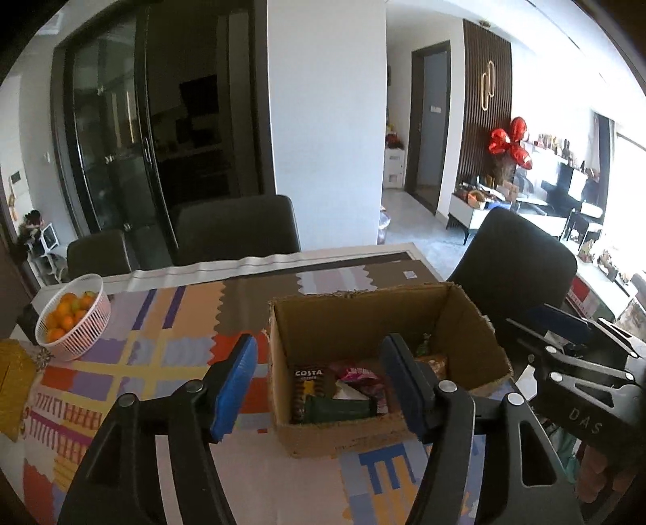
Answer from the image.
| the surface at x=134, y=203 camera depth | 126 centimetres |
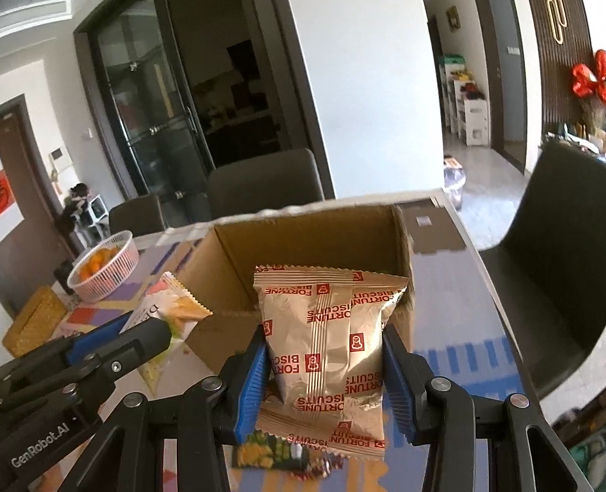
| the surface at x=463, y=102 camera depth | 264 centimetres |
